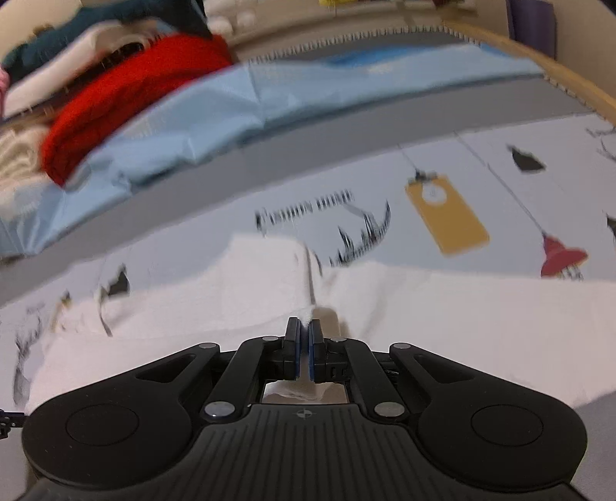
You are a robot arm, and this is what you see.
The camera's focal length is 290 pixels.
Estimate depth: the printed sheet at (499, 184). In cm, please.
28.6 cm
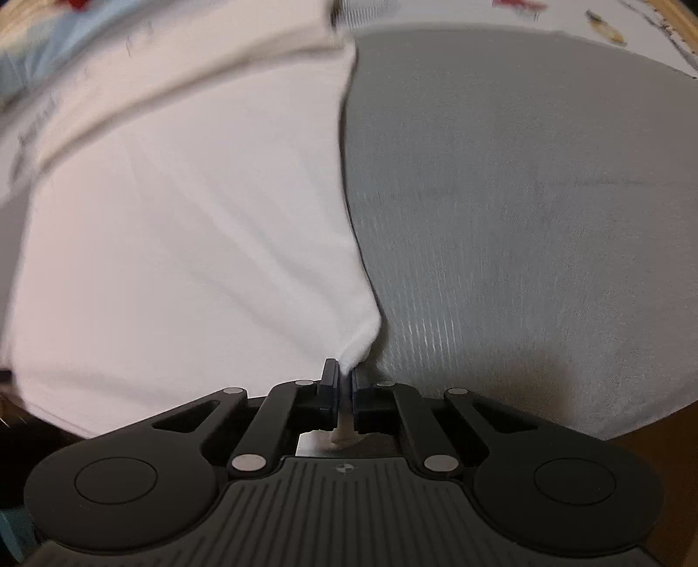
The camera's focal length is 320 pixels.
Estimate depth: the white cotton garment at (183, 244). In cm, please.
23.0 cm
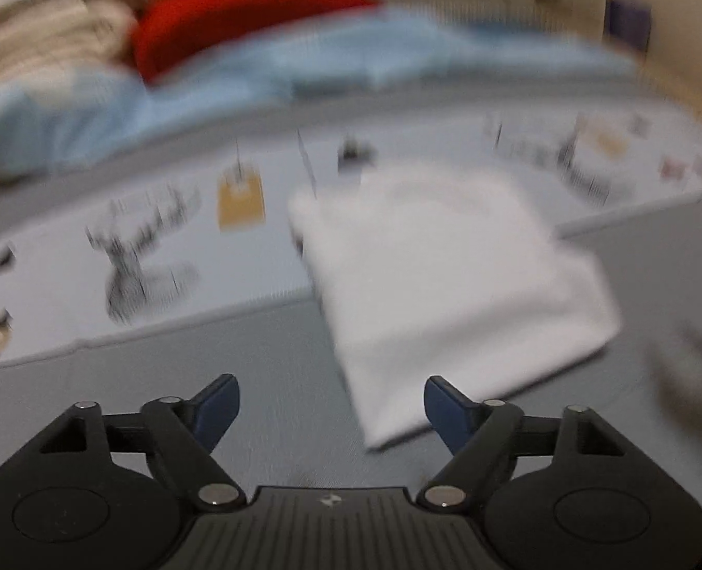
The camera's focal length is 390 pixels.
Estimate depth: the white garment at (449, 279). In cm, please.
31.1 cm
